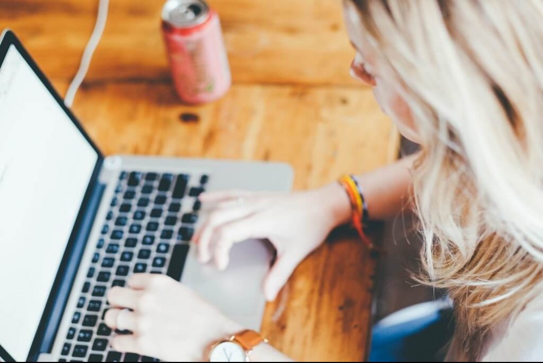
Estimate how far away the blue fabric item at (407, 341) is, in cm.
141.9
